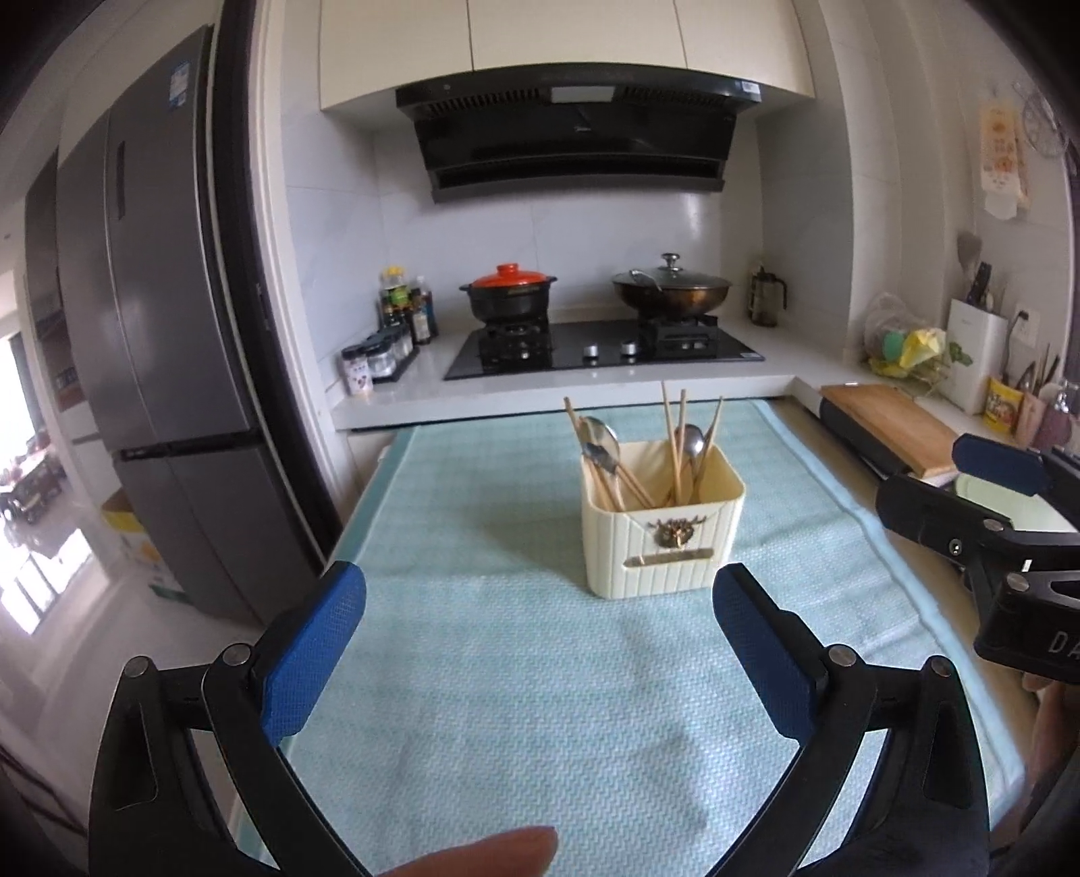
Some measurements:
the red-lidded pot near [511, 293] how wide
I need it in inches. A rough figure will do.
Just about 8 in.
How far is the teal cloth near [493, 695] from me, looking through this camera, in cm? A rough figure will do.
35 cm from the camera.
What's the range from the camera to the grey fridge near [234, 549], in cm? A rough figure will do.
The depth is 100 cm.
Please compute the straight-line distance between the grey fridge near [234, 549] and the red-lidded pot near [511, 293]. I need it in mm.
The distance is about 1094 mm.
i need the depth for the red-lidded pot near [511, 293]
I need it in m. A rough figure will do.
Close to 0.96 m.
